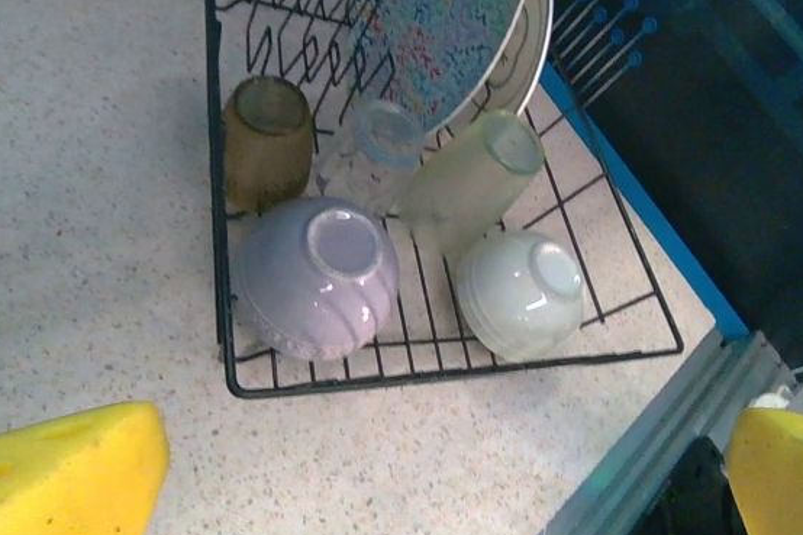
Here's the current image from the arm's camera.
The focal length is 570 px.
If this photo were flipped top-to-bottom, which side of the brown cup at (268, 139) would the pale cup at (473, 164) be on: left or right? Right
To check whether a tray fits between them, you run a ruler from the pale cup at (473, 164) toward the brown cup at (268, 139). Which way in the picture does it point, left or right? Left
